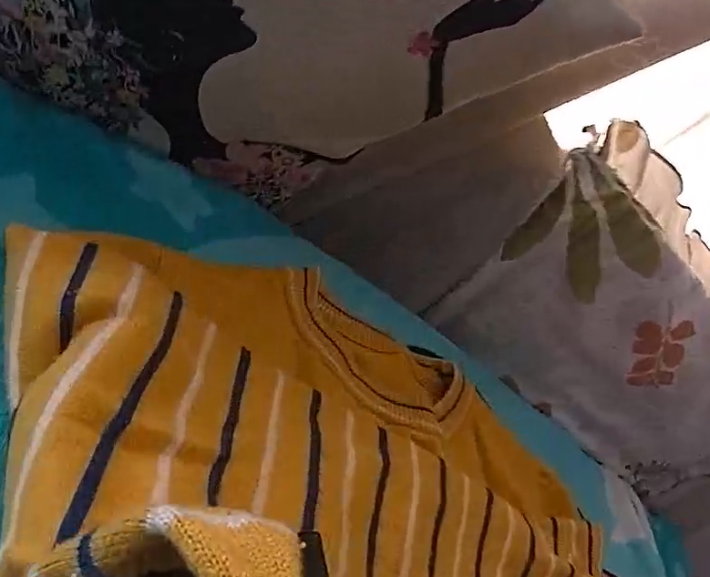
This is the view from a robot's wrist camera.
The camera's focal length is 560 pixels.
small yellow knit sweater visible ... Yes.
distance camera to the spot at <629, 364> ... 0.431 meters.
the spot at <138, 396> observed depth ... 0.170 meters.
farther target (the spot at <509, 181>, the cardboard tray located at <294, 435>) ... Can't see any cardboard tray.
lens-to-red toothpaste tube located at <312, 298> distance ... Not in this picture.
